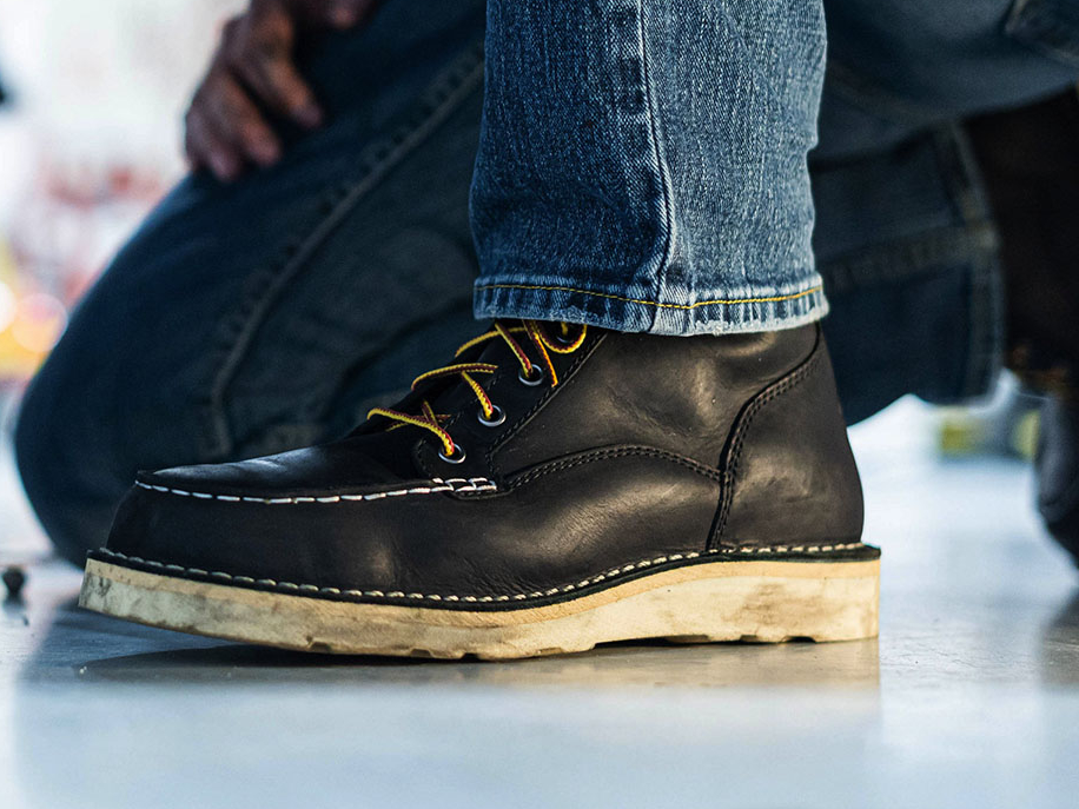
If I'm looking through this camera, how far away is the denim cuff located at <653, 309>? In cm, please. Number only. 81.0
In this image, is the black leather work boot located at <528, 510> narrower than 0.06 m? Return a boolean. False
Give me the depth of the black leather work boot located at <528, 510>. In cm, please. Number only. 80.5
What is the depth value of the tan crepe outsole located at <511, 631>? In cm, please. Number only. 80.1
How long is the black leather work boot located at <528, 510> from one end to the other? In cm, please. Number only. 29.9
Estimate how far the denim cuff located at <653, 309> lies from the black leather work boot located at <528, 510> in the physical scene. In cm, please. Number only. 9.0
